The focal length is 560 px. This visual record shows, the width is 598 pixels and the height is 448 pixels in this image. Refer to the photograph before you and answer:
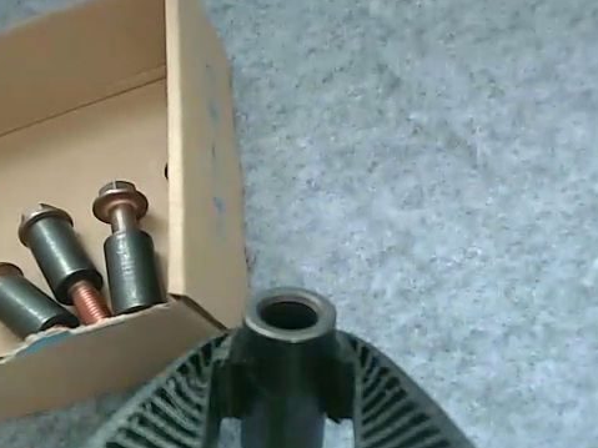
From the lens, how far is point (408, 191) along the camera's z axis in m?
0.200

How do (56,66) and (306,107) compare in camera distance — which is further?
(56,66)

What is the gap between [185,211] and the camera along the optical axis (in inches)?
6.46

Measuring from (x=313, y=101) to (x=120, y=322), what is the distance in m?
0.128

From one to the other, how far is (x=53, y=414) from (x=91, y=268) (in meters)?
0.053

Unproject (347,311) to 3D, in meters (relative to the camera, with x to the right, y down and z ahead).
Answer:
(0.016, 0.029, 0.184)

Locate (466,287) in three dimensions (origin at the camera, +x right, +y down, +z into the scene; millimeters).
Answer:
(53, 20, 175)

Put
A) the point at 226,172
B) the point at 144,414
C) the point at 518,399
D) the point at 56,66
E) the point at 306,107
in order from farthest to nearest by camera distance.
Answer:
the point at 56,66
the point at 306,107
the point at 226,172
the point at 518,399
the point at 144,414

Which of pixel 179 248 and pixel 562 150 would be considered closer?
pixel 179 248

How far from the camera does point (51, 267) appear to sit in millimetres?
213

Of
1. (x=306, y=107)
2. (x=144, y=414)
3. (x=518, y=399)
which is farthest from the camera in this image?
(x=306, y=107)

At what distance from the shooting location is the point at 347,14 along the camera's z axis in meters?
0.260

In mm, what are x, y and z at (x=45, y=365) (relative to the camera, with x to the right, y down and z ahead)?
(-75, 42, 169)

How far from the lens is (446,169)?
0.654ft

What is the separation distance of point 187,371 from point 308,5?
0.212m

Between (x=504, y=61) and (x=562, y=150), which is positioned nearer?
(x=562, y=150)

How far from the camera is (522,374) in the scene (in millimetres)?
156

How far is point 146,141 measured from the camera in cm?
25.8

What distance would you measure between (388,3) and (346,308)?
0.483 feet

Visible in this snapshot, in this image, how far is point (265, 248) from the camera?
0.682 ft

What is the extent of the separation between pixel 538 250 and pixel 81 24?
0.678 feet

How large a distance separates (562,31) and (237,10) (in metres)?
0.155

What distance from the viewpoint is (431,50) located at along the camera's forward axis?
23.1 centimetres
